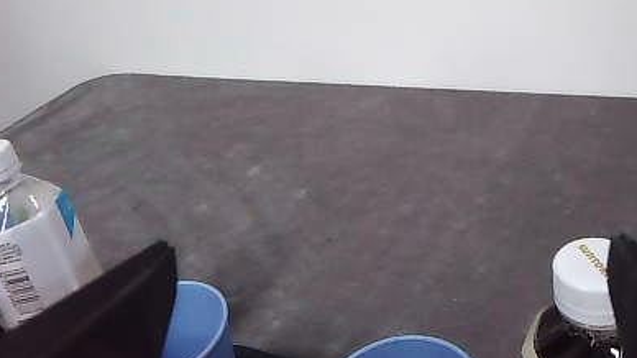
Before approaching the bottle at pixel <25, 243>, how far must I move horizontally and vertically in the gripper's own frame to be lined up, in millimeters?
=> left by 215 mm / down by 172 mm
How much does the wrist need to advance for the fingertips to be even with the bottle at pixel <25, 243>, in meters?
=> 0.27 m
